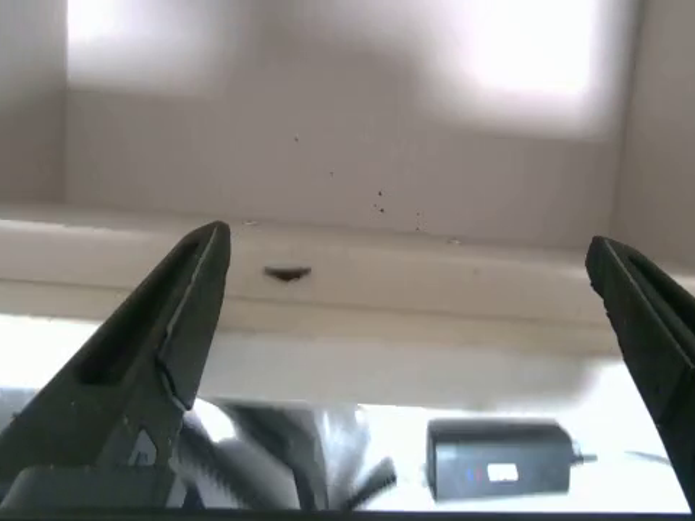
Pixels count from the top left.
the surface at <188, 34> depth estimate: 27.2 centimeters.
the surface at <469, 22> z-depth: 26.7 centimeters.
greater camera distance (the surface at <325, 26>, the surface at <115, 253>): The surface at <325, 26>.
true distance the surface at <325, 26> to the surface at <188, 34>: 7.6 centimeters.
